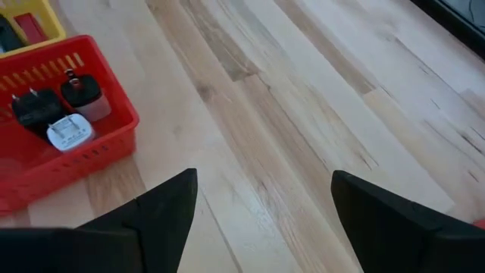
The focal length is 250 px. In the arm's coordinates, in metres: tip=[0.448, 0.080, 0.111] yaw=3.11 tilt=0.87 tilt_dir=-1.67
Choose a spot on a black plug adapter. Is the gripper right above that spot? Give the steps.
Black plug adapter: at (39, 109)
Spot straight below the gripper: (243, 227)
Gap right in the picture ≈ -0.173 m
Gap up in the picture ≈ 0.081 m
Picture right, in the arm's axes = (cos(yaw), sin(yaw)) = (cos(3.11), sin(3.11)) = (-1.000, 0.032)
Picture up, in the arm's axes = (-sin(yaw), cos(yaw)) = (-0.032, -1.000)
Move = gap right × picture right + gap up × picture up = -0.173 × (-1.000, 0.032) + 0.081 × (-0.032, -1.000) = (0.170, -0.087) m
Target = tip + move = (0.448, 0.080) + (0.170, -0.087) = (0.618, -0.007) m
Distance to move = √(0.170² + (-0.087)²) = 0.191 m
Lined up (within 0.02 m)? 0.191 ≥ 0.02, so no
